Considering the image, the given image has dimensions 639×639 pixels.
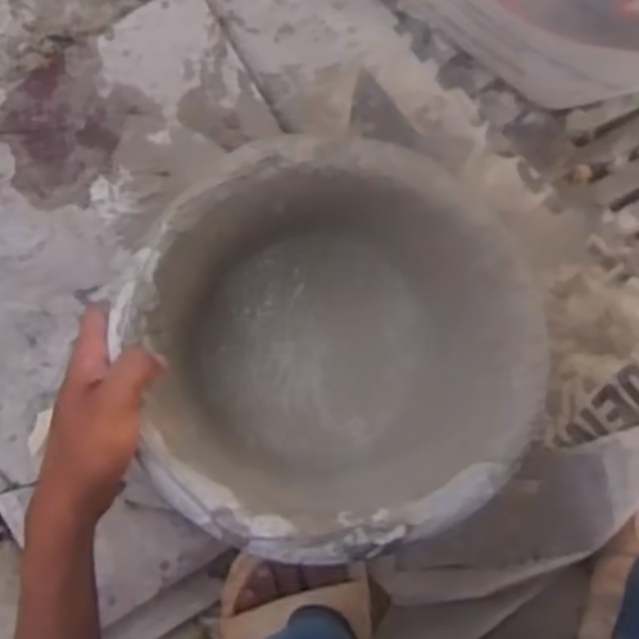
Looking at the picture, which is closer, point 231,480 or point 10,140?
point 231,480

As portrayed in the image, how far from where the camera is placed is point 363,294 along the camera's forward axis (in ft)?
2.083

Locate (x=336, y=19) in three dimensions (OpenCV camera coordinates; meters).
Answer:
(0.014, -0.237, 0.731)

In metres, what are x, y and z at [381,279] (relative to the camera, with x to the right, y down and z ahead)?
(0.042, -0.027, 0.623)

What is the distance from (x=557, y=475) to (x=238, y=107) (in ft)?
1.190

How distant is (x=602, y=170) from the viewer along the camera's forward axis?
0.785 m

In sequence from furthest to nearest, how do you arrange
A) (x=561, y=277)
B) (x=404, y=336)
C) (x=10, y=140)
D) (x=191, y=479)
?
1. (x=561, y=277)
2. (x=10, y=140)
3. (x=404, y=336)
4. (x=191, y=479)

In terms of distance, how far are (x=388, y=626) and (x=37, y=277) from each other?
37.5 centimetres

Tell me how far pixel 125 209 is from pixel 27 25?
158mm

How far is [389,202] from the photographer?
0.583 m

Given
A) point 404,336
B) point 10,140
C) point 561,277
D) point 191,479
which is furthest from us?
point 561,277

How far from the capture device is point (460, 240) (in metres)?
0.574

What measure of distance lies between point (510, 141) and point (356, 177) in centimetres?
25.3

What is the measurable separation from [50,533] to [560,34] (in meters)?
0.475

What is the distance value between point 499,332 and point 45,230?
1.131 ft

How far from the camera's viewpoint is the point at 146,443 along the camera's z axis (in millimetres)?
548

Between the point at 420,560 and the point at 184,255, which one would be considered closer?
the point at 184,255

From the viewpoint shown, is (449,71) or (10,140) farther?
(449,71)

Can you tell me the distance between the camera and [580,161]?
785mm

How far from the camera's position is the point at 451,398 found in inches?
23.62

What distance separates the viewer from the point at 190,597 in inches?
27.47

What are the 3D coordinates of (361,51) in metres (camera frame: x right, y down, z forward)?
(0.033, -0.213, 0.737)

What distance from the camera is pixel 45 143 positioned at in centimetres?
68.6
